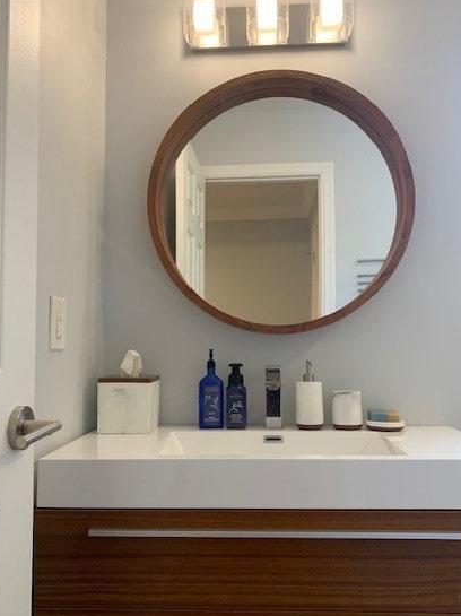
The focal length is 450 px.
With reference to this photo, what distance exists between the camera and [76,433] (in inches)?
44.1

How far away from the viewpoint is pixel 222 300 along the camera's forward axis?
1.29 metres

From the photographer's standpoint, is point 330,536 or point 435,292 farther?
point 435,292

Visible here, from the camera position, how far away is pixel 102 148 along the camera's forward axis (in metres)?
1.35

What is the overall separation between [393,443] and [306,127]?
0.90 metres

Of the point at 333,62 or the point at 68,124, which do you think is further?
the point at 333,62

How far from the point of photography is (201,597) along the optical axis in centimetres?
84

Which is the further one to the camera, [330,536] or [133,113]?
[133,113]

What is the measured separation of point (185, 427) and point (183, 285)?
0.40 m

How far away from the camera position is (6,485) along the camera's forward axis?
2.01ft

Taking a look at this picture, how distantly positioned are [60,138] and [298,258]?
0.67 meters

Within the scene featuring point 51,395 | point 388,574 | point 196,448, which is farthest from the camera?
point 196,448

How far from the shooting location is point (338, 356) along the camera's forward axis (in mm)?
1277

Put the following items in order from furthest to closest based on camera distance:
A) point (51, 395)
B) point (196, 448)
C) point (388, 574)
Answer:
point (196, 448) > point (51, 395) > point (388, 574)

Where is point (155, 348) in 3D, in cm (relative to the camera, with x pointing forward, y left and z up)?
(132, 22, -12)

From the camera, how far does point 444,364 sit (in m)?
1.26

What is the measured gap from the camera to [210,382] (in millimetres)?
1228

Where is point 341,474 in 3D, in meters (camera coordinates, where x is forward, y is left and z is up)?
(0.85, -0.21, -0.32)

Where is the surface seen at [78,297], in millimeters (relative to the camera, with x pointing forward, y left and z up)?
(1157, 389, 25)

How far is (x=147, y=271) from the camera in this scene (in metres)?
1.34

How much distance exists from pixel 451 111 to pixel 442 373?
29.9 inches

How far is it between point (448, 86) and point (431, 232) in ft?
1.42

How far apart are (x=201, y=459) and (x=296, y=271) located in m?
0.62
